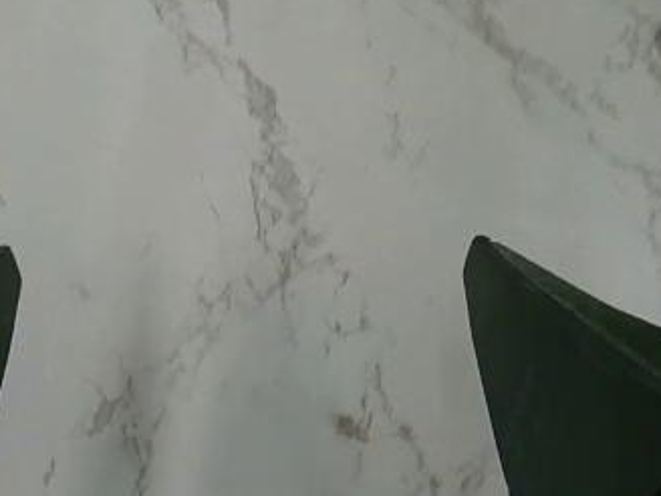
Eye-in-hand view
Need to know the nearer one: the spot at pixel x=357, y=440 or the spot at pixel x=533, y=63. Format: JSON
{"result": "spot at pixel x=357, y=440"}
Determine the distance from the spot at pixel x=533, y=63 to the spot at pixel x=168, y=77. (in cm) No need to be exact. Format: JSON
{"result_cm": 14}
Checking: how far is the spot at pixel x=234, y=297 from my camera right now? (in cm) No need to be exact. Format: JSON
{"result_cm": 25}
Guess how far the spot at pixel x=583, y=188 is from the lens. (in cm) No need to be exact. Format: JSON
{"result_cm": 28}
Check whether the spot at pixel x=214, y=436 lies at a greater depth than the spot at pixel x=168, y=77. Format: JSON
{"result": false}
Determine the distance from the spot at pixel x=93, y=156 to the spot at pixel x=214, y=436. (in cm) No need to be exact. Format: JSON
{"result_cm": 10}
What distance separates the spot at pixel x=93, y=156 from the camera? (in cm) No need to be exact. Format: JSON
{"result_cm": 27}
